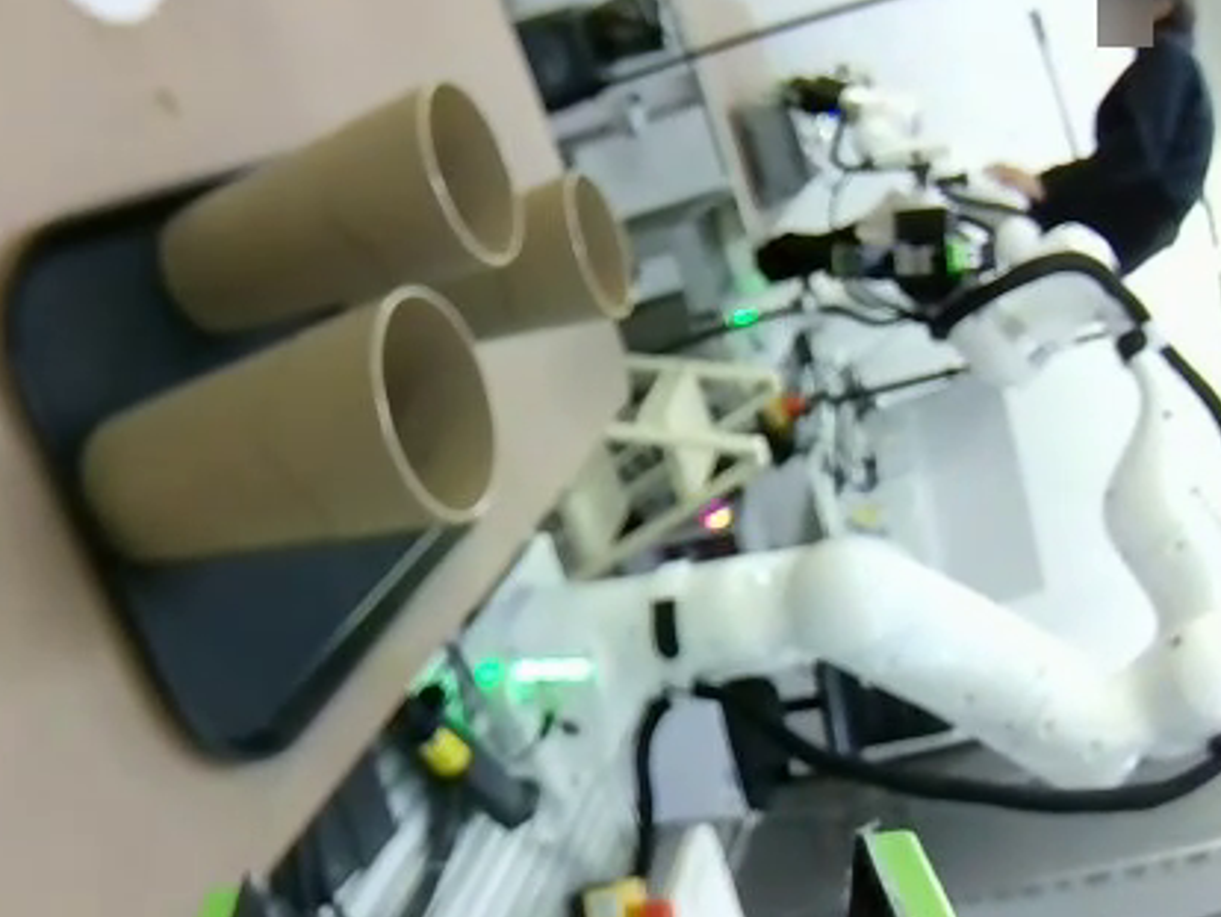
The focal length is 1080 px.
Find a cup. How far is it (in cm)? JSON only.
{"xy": [399, 201], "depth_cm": 42.5}
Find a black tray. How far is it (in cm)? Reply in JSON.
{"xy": [249, 638], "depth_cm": 50.8}
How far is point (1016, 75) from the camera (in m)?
2.605
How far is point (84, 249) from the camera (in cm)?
45.3
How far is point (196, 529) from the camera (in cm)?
41.1
